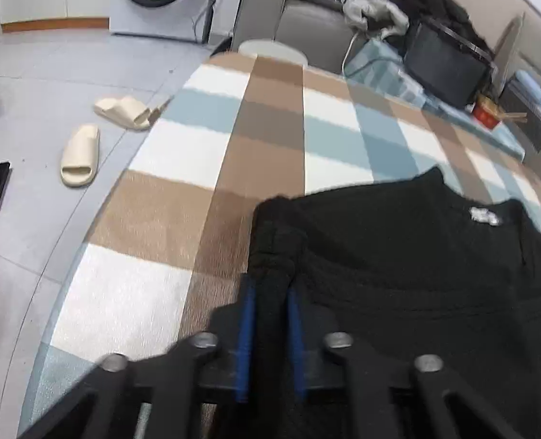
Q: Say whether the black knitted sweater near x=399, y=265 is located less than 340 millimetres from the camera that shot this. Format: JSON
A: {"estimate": true}
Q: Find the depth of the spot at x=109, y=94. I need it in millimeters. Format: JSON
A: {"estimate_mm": 1103}
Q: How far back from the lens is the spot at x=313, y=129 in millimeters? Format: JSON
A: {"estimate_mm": 291}
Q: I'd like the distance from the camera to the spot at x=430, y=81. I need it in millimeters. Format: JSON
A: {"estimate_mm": 841}
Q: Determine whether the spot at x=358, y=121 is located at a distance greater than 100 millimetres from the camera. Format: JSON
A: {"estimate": true}
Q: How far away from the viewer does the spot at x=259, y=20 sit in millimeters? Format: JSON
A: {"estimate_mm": 1305}
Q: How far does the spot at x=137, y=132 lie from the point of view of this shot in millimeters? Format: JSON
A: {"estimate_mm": 986}
